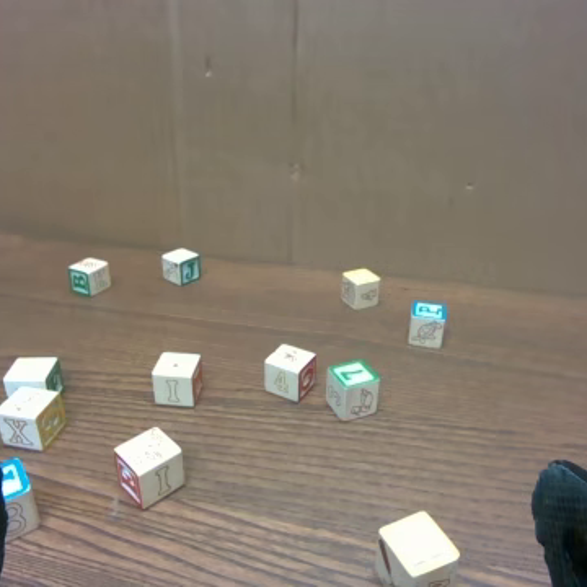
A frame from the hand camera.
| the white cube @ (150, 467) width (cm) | 4.1 |
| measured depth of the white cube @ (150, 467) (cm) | 30.7 |
